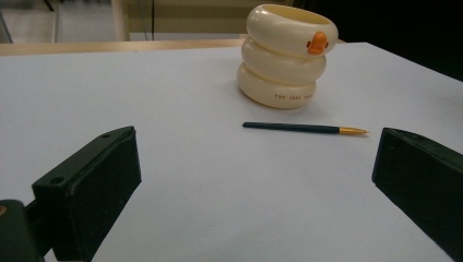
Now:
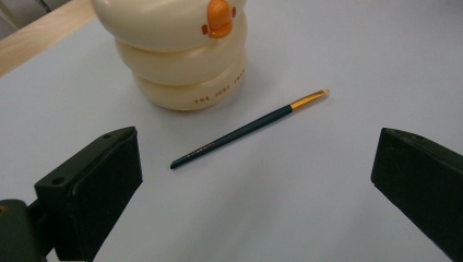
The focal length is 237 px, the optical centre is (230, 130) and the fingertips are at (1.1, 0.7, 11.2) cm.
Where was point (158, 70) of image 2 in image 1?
[264, 62]
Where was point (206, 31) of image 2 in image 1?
[309, 45]
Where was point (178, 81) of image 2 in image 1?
[272, 75]
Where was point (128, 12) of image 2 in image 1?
[266, 21]
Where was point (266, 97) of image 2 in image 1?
[321, 120]
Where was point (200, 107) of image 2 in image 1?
[274, 105]
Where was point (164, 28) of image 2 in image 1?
[284, 35]
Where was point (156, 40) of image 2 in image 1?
[275, 40]
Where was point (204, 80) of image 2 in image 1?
[286, 84]
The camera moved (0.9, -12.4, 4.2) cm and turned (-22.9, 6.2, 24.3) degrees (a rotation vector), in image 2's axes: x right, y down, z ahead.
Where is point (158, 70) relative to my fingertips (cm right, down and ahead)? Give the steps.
Same point in image 1: (264, 62)
Lens distortion: small
Corrected for the turn = (264, 62) rotated by (22.9, -6.2, -24.3) degrees = (182, -63)
Shift in y = -63 - 70 = -133 px
Pixels from centre = -63 - 130 = -193 px
Depth = (focal length * move down - pixels from centre * move ahead) / shift = (237 * (-12.4) - (-193) * 4.2) / (-133) = (-2938.8 - (-810.6)) / (-133) = -2128.2 / (-133) = 16.0 cm
Right of the camera = (x - centre x) * depth / focal length = (158 - 230) * 16.0 / 237 = -4.9 cm
Down from the camera = (y - centre y) * depth / focal length = (70 - 130) * 16.0 / 237 = -4.1 cm
Offset = (right, down, depth) - fingertips = (-4.9, -4.1, 16.0) - (1.1, 0.7, 11.2) = (-6.0, -4.8, 4.8) cm
Is that point where the fingertips would close? no
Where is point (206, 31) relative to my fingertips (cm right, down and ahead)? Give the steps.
Same point in image 1: (309, 45)
Lens distortion: small
Corrected for the turn = (309, 45) rotated by (22.9, -6.2, -24.3) degrees = (225, -111)
Shift in y = -111 - 31 = -142 px
Pixels from centre = -111 - 130 = -241 px
Depth = (focal length * move down - pixels from centre * move ahead) / shift = (237 * (-12.4) - (-241) * 4.2) / (-142) = (-2938.8 - (-1012.2)) / (-142) = -1926.6 / (-142) = 13.6 cm
Right of the camera = (x - centre x) * depth / focal length = (206 - 230) * 13.6 / 237 = -1.4 cm
Down from the camera = (y - centre y) * depth / focal length = (31 - 130) * 13.6 / 237 = -5.7 cm
Offset = (right, down, depth) - fingertips = (-1.4, -5.7, 13.6) - (1.1, 0.7, 11.2) = (-2.5, -6.4, 2.4) cm
Is that point where the fingertips would close? no
